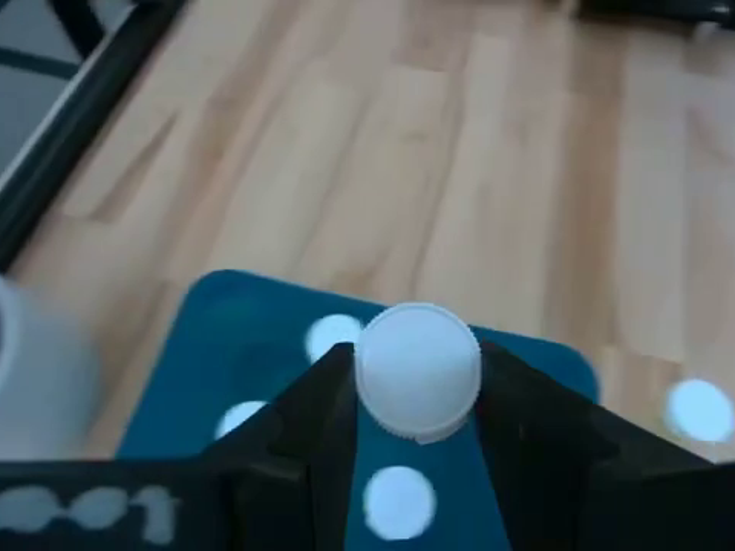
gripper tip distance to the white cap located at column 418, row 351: 1.1cm
